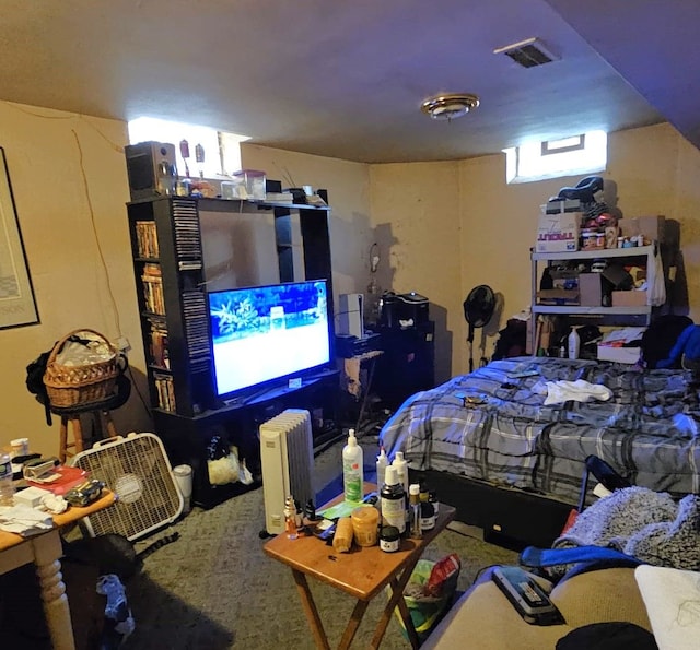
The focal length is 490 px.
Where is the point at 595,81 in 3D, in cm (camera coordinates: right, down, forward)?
(129, -128, 255)

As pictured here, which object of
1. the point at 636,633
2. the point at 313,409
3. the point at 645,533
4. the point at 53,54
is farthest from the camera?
the point at 313,409

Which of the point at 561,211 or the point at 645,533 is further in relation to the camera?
the point at 561,211

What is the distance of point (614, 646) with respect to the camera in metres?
1.03

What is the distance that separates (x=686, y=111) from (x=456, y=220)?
245cm

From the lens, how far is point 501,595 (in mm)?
1358

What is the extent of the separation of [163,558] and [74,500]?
1038mm

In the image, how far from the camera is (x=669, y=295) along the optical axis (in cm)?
375

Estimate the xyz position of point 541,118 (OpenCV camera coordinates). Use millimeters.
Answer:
(1292, -1392, 3270)

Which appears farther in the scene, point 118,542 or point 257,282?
point 257,282

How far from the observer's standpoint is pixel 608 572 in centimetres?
129

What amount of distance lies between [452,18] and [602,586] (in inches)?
74.7

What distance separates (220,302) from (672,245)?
3.38 metres

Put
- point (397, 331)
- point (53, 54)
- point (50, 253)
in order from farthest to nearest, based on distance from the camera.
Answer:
point (397, 331), point (50, 253), point (53, 54)

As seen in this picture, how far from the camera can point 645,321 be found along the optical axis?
367cm

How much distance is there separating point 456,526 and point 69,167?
113 inches

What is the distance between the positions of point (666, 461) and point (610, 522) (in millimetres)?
563

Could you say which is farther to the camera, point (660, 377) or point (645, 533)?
point (660, 377)

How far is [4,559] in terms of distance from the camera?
136 centimetres

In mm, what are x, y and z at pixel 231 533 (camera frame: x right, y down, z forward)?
(-620, 1092, 2539)

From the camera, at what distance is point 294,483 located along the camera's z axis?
249 cm

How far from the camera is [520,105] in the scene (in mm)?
2938

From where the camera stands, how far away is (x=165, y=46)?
6.23ft
